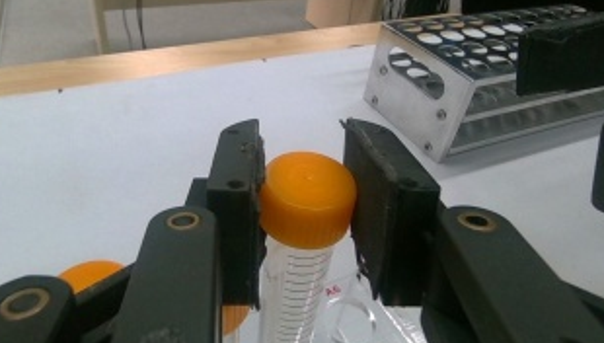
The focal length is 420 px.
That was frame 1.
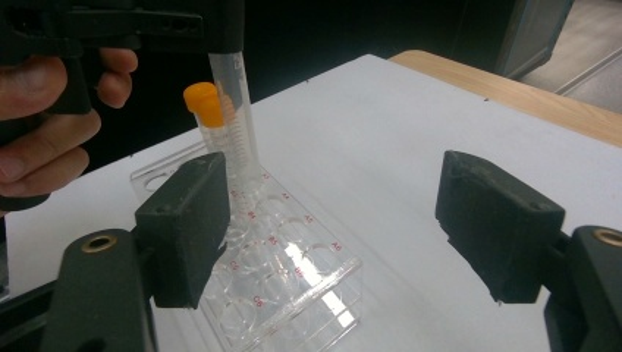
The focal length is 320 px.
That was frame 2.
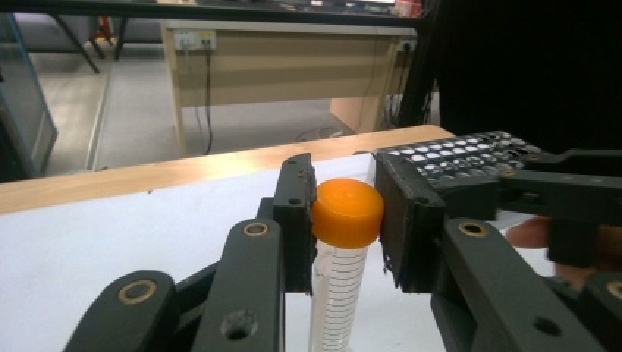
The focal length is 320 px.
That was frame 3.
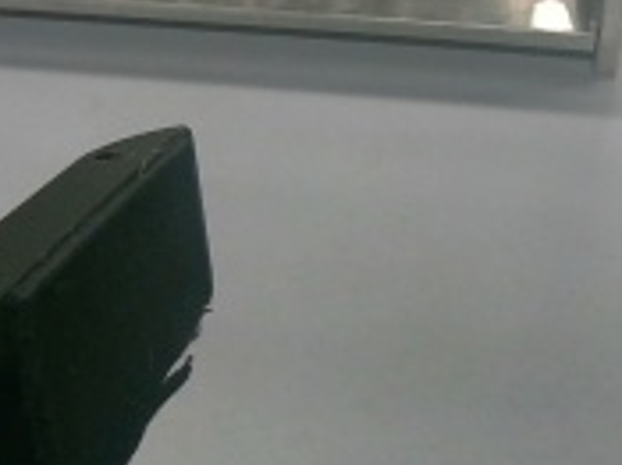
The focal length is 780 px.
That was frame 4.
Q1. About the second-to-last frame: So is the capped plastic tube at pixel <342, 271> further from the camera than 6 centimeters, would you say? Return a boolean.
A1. True

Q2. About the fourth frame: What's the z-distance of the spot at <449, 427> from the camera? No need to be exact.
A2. 15 centimeters.

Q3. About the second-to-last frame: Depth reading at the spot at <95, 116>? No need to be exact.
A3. 213 centimeters.

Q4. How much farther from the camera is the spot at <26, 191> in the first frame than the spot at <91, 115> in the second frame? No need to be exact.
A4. 9 centimeters.

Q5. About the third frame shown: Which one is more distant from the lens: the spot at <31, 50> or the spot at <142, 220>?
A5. The spot at <31, 50>.

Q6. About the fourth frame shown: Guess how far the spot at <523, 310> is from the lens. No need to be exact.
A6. 16 centimeters.

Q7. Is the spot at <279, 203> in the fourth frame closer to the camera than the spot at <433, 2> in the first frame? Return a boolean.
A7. True

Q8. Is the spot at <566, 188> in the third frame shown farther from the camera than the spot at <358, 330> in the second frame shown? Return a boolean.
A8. False

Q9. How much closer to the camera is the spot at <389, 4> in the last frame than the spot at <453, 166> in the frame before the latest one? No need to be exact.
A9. 16 centimeters.

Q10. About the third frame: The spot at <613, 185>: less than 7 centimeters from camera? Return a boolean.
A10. False

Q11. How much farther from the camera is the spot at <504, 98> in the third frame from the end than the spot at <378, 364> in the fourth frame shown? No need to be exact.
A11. 25 centimeters.

